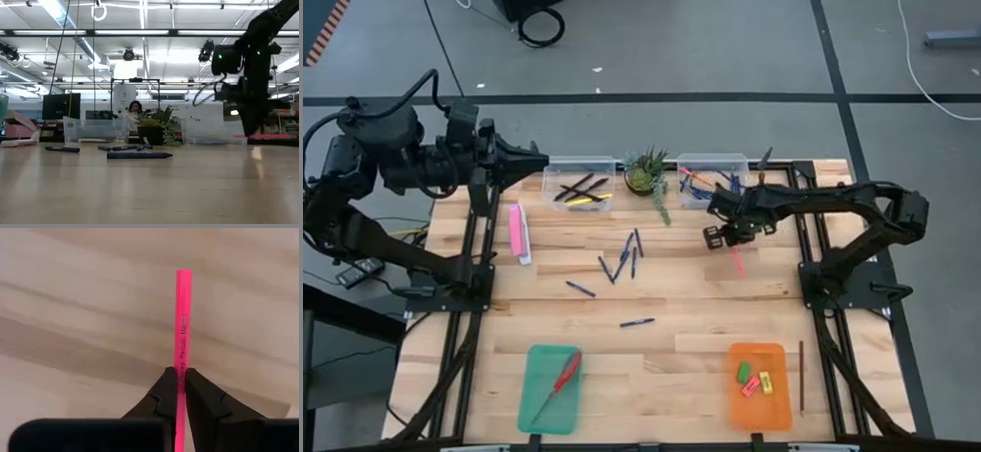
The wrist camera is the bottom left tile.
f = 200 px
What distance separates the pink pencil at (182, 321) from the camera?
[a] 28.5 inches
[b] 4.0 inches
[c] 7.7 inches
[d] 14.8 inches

[b] 4.0 inches

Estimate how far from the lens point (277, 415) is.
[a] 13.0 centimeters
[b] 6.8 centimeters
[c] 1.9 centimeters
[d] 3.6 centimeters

[a] 13.0 centimeters

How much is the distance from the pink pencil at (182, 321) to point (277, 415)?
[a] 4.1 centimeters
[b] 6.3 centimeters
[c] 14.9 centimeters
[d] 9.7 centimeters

[d] 9.7 centimeters

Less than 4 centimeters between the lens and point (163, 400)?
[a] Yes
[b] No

[b] No

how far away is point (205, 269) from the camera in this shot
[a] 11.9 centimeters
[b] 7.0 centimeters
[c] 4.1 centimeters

[a] 11.9 centimeters

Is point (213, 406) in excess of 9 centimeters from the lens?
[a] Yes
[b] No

[b] No

